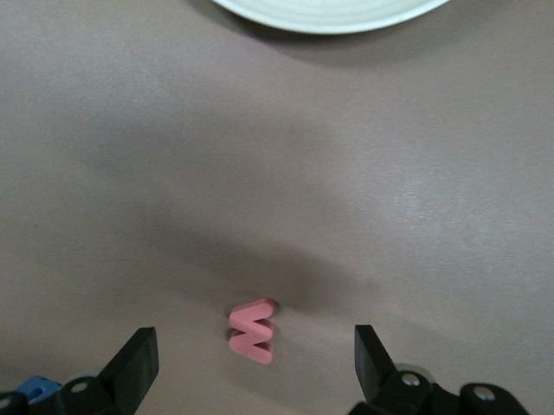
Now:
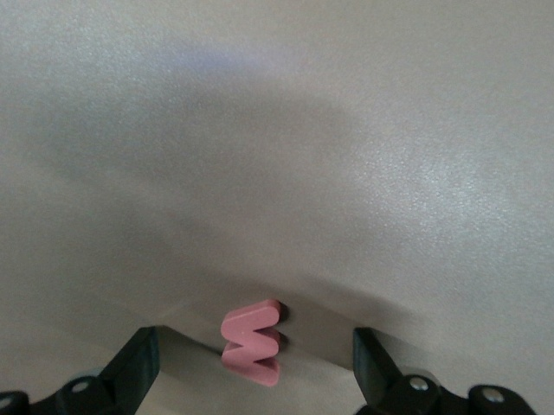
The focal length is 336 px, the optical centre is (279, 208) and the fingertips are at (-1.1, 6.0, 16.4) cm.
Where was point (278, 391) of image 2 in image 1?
[271, 367]
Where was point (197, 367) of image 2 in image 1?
[209, 349]
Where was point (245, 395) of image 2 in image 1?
[245, 370]
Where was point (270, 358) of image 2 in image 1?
[265, 342]
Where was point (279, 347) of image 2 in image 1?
[273, 334]
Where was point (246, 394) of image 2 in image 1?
[246, 370]
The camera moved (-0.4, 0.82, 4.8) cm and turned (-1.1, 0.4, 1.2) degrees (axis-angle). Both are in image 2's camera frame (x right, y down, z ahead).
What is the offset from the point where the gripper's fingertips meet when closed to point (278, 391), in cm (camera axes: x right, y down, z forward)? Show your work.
Same point in image 1: (271, 367)
Lens distortion: small
Corrected for the turn = (271, 367) rotated by (1.1, -0.4, -1.2) degrees = (272, 359)
Shift in y = 359 − 391 = -32 px
Pixels from centre = 359 − 208 = 151 px
Depth = (focal length × move down − pixels from centre × move ahead) / shift = (336 × 0.82 − 151 × 4.8) / (-32) = (275.52 − 724.8) / (-32) = -449.28 / (-32) = 14.0 cm
Right of the camera = (x − centre x) × depth / focal length = (278 − 279) × 14.0 / 336 = 0.0 cm
Down from the camera = (y − centre y) × depth / focal length = (391 − 208) × 14.0 / 336 = 7.6 cm
From the fingertips = (right, down, depth) − fingertips = (0.0, 7.6, 14.0) − (-1.1, 6.0, 16.4) = (1.1, 1.6, -2.4) cm
Is that point where the fingertips would close? maybe
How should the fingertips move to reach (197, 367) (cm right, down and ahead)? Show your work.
Same point in image 1: (209, 349)
Lens distortion: small
Corrected for the turn = (209, 349) rotated by (1.1, -0.4, -1.2) degrees = (210, 343)
Shift in y = 343 − 367 = -24 px
Pixels from centre = 343 − 208 = 135 px
Depth = (focal length × move down − pixels from centre × move ahead) / shift = (336 × 0.82 − 135 × 4.8) / (-24) = (275.52 − 648) / (-24) = -372.48 / (-24) = 15.5 cm
Right of the camera = (x − centre x) × depth / focal length = (197 − 279) × 15.5 / 336 = -3.8 cm
Down from the camera = (y − centre y) × depth / focal length = (367 − 208) × 15.5 / 336 = 7.3 cm
From the fingertips = (right, down, depth) − fingertips = (-3.8, 7.3, 15.5) − (-1.1, 6.0, 16.4) = (-2.7, 1.3, -0.9) cm
Is that point where the fingertips would close? maybe
